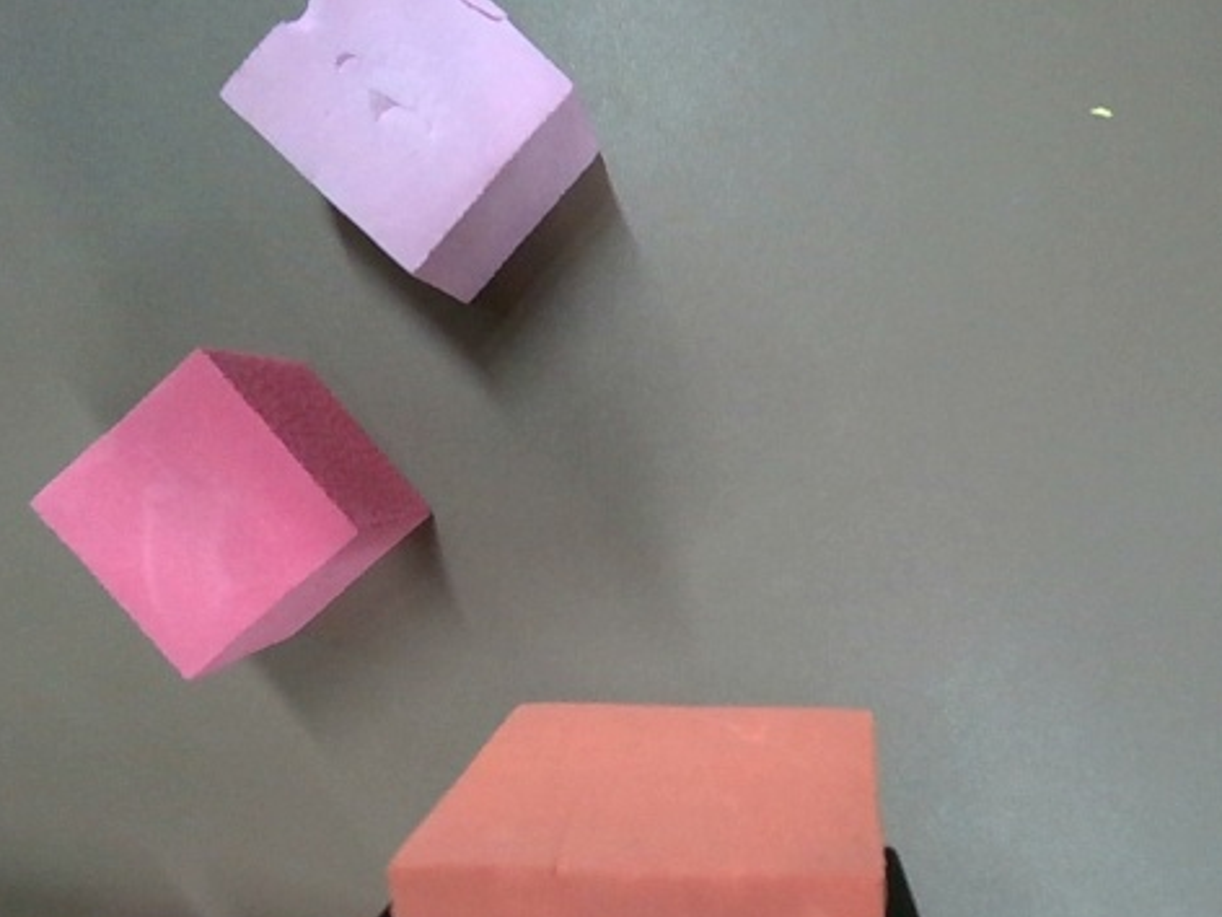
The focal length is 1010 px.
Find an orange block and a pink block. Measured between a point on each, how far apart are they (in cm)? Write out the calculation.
Orange block: at (643, 897), depth ≈ 11.8 cm
Pink block: at (399, 94), depth ≈ 23.5 cm
Difference across the image ≈ 16.2 cm
Depth difference = 23.5 - 11.8 = 11.7 cm
Distance = √(difference across the image² + depth difference²) = √(16.2² + 11.7²) = 20.0 cm
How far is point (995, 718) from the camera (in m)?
0.313
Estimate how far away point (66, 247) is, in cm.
29.6
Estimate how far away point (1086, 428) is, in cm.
30.3
